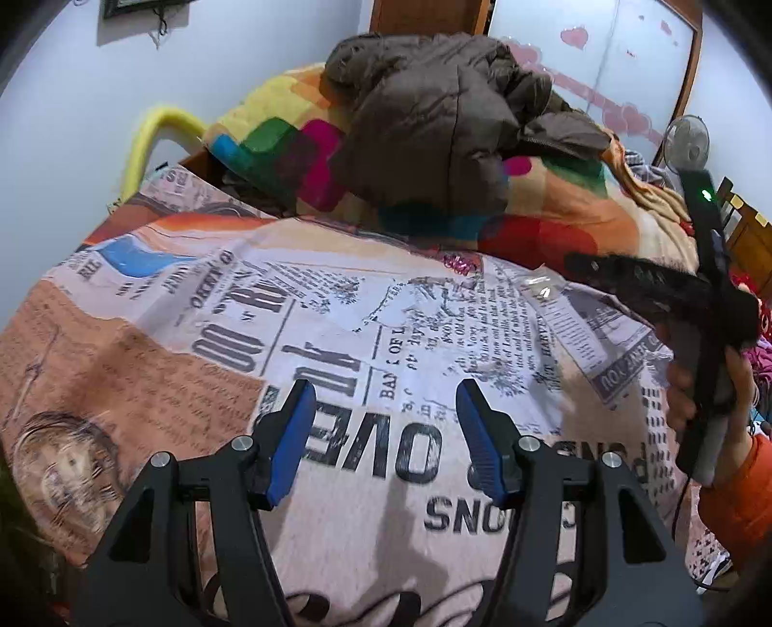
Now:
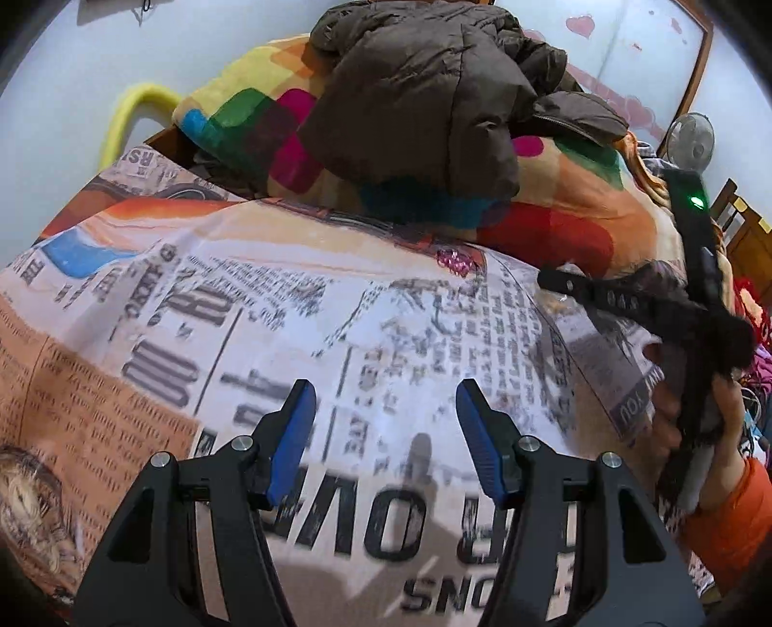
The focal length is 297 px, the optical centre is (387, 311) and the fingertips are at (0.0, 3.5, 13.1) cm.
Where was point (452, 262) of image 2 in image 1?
[455, 264]
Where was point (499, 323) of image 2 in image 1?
[493, 309]
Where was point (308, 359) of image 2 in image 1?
[349, 334]
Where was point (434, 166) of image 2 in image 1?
[438, 191]
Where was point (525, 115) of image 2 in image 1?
[511, 143]
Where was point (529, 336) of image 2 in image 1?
[518, 318]
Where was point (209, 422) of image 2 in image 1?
[273, 380]
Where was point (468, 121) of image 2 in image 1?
[464, 154]
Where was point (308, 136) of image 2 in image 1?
[338, 168]
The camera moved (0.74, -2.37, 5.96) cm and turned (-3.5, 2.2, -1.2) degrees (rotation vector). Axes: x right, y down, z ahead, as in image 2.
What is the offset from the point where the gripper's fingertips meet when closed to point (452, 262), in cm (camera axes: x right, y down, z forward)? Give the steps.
Match in image 1: (455, 264)
Lens distortion: small
With the camera's turn undone = (455, 264) rotated by (3.5, -2.2, 1.2) degrees = (445, 247)
Parallax in y = 247 − 262 = -15 px
Pixels from centre = 247 − 311 = -64 px
Depth = (focal length × move down − pixels from centre × move ahead) / parallax = (297 × (-2.37) − (-64) × 5.96) / (-15) = (-703.89 − (-381.44)) / (-15) = -322.45 / (-15) = 21.5 cm
Right of the camera = (x − centre x) × depth / focal length = (452 − 387) × 21.5 / 297 = 4.7 cm
Down from the camera = (y − centre y) × depth / focal length = (262 − 311) × 21.5 / 297 = -3.5 cm
From the fingertips = (right, down, depth) − fingertips = (4.7, -3.5, 21.5) − (0.0, 3.5, 13.1) = (4.7, -7.0, 8.4) cm
Is that point where the fingertips would close? no
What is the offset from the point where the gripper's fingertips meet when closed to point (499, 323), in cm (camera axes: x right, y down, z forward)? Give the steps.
Match in image 1: (493, 309)
Lens distortion: small
With the camera's turn undone = (493, 309) rotated by (3.5, -2.2, 1.2) degrees = (481, 293)
Parallax in y = 293 − 323 = -30 px
Pixels from centre = 293 − 311 = -18 px
Depth = (focal length × move down − pixels from centre × move ahead) / parallax = (297 × (-2.37) − (-18) × 5.96) / (-30) = (-703.89 − (-107.28)) / (-30) = -596.61 / (-30) = 19.9 cm
Right of the camera ≈ 7.9 cm
Down from the camera ≈ 0.9 cm
From the fingertips = (right, down, depth) − fingertips = (7.9, 0.9, 19.9) − (0.0, 3.5, 13.1) = (7.9, -2.6, 6.8) cm
Is that point where the fingertips would close? no
